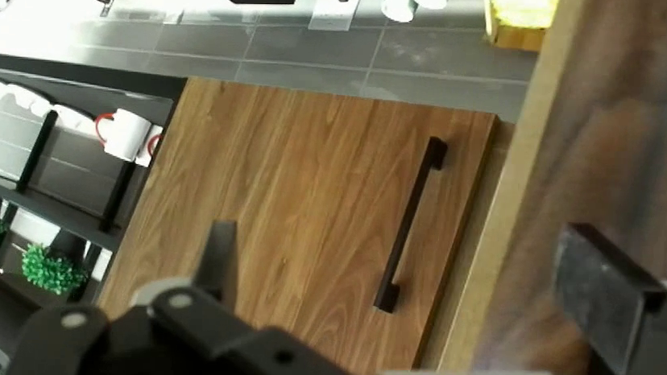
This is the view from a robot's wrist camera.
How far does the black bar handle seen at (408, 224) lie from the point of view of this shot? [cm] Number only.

74.2

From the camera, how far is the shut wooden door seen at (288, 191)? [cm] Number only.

86.3

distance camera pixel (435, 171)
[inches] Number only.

29.6

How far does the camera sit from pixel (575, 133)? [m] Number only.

0.237

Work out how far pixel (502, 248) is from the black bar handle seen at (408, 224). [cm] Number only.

51.5

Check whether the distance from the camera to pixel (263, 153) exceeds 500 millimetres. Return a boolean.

True

